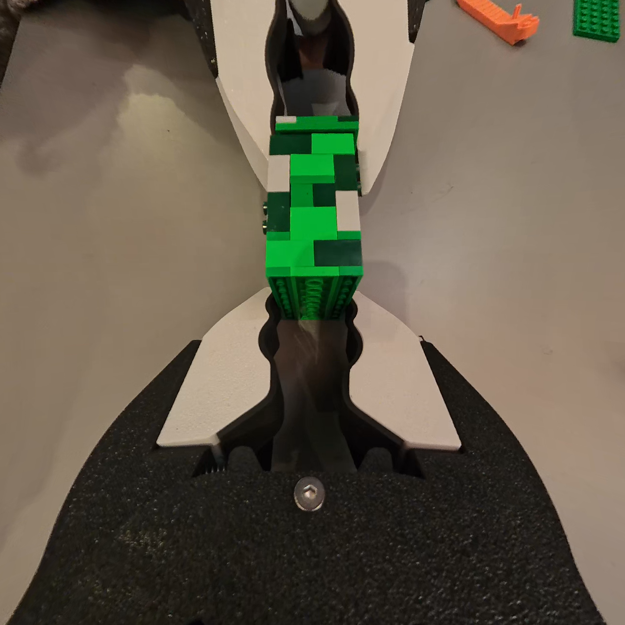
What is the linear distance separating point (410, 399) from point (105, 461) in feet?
0.244

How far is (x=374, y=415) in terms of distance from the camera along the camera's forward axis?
2.67 inches

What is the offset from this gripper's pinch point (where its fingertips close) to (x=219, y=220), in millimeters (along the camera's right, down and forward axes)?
(-58, -48, 20)

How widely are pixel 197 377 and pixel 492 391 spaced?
0.144 meters

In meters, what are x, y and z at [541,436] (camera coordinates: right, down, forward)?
(0.115, 0.063, 0.132)

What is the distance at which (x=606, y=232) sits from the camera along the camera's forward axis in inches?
6.41

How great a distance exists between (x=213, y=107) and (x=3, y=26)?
195 mm

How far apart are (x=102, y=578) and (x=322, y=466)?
0.334 ft

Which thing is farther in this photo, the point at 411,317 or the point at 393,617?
the point at 411,317

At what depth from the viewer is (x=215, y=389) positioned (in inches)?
2.93

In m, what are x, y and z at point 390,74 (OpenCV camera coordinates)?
(0.031, -0.095, 0.105)

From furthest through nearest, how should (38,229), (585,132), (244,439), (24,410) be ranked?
1. (585,132)
2. (38,229)
3. (24,410)
4. (244,439)

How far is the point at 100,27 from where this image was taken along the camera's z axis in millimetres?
206

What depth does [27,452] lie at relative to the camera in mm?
128

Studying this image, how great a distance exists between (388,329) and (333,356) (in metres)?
0.051

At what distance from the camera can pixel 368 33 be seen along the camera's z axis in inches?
4.00

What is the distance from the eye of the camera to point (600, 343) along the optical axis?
0.474 ft

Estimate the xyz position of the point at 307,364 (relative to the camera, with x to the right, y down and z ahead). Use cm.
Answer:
(-0.3, 2.8, 14.1)

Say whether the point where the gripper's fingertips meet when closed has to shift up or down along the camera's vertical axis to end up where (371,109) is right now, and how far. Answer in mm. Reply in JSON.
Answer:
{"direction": "up", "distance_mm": 75}

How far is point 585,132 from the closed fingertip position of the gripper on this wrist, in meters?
0.227

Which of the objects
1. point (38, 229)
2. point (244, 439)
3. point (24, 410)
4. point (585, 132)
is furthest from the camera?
point (585, 132)

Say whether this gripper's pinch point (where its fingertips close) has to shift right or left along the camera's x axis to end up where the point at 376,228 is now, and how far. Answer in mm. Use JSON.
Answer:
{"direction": "right", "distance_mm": 39}

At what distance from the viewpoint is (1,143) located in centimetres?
17.6

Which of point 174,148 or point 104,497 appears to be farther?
point 174,148

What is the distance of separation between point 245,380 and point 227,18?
14.1 centimetres

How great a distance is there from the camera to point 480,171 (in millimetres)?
174

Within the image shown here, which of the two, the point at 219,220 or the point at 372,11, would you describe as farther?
the point at 219,220
